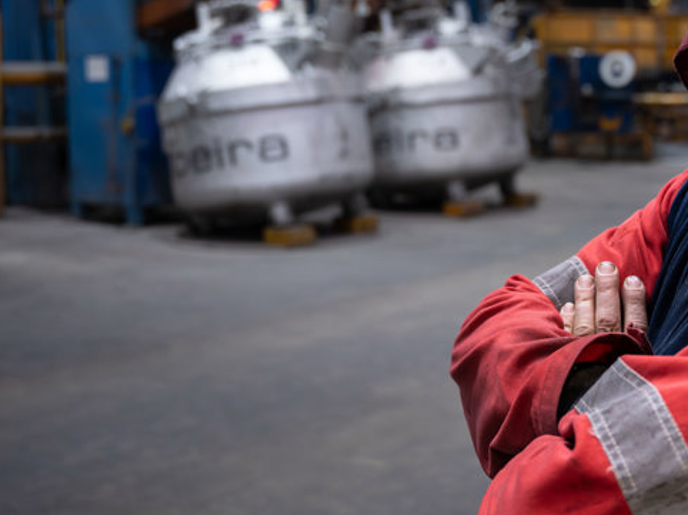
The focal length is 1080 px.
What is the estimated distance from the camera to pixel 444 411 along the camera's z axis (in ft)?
14.8

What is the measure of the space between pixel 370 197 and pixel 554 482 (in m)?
9.55

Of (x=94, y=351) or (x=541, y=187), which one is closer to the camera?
(x=94, y=351)

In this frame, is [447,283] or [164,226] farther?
[164,226]

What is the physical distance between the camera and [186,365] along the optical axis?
5.20 metres

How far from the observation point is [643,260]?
1.59 metres

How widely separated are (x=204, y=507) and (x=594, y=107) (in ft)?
38.4

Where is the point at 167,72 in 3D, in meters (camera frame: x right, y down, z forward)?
(-1.53, -1.62, 9.45)

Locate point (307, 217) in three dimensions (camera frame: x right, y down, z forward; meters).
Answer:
(-0.33, -0.37, 9.84)

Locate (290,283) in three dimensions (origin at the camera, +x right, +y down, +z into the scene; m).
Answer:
(-0.34, 0.16, 6.94)

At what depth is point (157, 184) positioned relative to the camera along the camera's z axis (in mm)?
9511

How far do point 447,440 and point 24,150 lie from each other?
729 centimetres

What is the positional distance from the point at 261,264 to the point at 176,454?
3.54m

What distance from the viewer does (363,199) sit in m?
9.05

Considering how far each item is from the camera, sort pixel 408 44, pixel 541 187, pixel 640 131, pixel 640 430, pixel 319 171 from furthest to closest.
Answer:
pixel 640 131 → pixel 541 187 → pixel 408 44 → pixel 319 171 → pixel 640 430

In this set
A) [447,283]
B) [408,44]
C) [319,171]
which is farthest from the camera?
[408,44]

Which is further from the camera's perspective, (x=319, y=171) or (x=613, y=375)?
(x=319, y=171)

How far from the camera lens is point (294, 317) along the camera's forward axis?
6056 millimetres

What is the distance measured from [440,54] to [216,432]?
5991 millimetres

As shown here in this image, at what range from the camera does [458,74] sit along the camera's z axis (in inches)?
374

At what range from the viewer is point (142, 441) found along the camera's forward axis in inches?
168

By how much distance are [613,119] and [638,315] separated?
1307cm

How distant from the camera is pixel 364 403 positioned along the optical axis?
4612 millimetres
